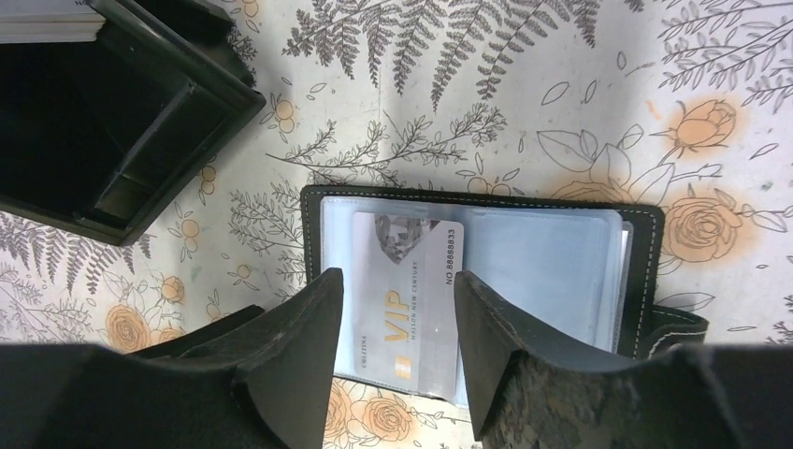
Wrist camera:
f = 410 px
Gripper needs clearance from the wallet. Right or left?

left

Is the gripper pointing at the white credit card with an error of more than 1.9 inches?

no

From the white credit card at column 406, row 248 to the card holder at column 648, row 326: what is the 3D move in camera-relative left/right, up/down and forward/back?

right 3.9 inches / down 1.2 inches / back 1.0 inches

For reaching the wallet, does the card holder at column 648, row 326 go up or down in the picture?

up

